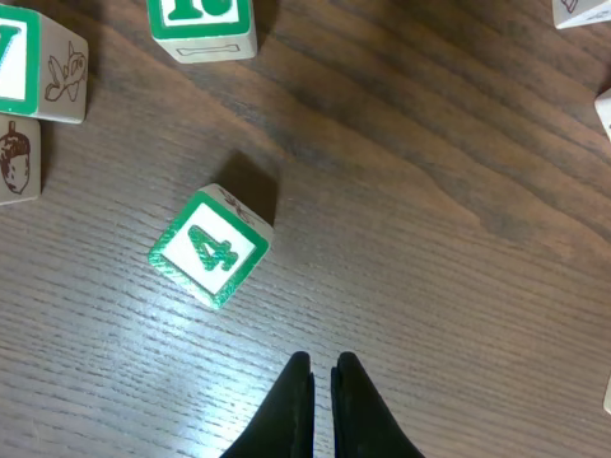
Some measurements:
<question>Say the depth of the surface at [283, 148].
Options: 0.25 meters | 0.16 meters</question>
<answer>0.16 meters</answer>
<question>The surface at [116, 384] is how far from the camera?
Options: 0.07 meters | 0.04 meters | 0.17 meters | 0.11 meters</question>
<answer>0.17 meters</answer>
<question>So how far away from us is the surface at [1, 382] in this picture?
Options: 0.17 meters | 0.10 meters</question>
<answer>0.17 meters</answer>
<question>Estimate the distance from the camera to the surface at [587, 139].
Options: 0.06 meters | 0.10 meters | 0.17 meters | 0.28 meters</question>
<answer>0.17 meters</answer>
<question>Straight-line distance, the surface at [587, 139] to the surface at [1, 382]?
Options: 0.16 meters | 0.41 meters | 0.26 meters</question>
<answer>0.26 meters</answer>
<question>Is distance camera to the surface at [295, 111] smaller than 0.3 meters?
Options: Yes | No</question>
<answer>Yes</answer>
